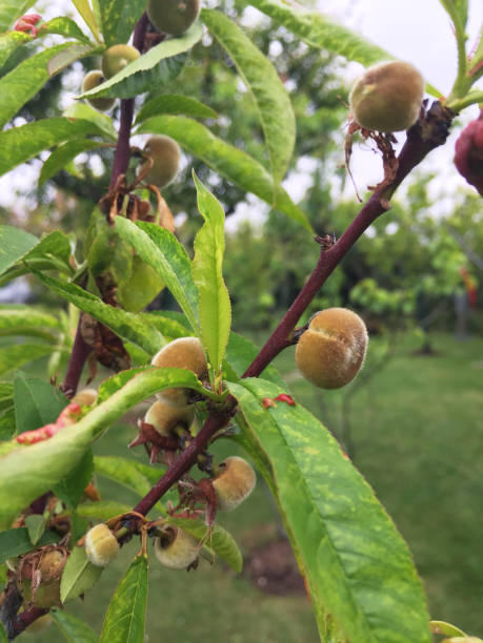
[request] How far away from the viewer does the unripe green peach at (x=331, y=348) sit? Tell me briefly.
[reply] It's 0.232 meters away.
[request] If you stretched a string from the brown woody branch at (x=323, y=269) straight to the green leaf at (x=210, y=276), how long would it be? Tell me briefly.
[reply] That's roughly 0.030 meters.
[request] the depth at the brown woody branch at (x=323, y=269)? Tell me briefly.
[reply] Roughly 0.224 meters from the viewpoint.
